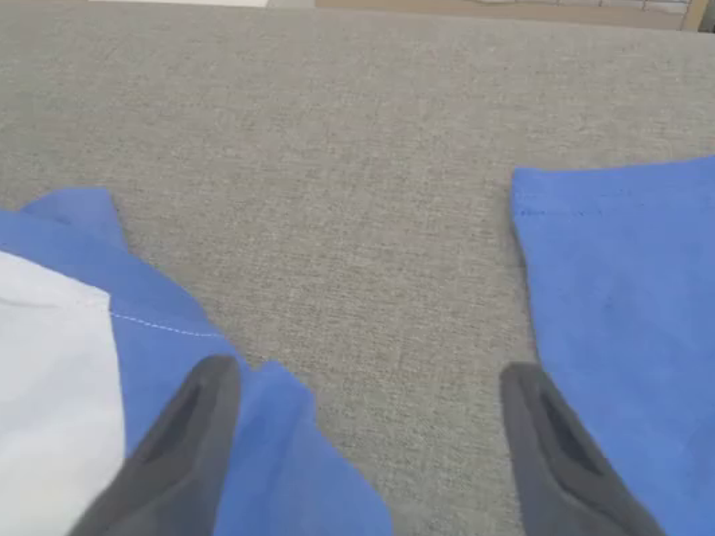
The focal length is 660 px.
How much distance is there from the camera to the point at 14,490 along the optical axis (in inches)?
7.04

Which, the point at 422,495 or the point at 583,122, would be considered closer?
the point at 422,495

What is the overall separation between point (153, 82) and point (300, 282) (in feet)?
0.48

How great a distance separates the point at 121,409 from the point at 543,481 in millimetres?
139

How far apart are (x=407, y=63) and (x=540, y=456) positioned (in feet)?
0.83

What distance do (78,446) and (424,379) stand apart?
103 millimetres

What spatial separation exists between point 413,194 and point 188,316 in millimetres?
97

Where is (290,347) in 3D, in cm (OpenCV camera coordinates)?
(-2.1, 2.6, 21.5)

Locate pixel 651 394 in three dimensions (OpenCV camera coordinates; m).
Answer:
(0.086, 0.037, 0.194)

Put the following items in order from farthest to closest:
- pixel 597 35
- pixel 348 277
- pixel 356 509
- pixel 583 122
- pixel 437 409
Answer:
pixel 597 35
pixel 583 122
pixel 348 277
pixel 437 409
pixel 356 509

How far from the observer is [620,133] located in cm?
26.9

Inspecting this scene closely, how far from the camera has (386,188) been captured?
0.26 m

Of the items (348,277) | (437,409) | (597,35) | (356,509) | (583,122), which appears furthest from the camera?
(597,35)

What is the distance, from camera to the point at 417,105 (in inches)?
11.35

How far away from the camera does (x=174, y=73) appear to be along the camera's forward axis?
321 millimetres

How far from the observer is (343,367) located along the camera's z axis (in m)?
0.21

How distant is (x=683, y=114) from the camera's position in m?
0.28

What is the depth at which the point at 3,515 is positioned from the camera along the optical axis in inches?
6.91

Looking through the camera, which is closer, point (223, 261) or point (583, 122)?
point (223, 261)

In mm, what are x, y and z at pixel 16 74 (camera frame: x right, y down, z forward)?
(-170, -96, 332)

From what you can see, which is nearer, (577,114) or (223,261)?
(223,261)

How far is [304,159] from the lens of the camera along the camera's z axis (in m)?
0.27
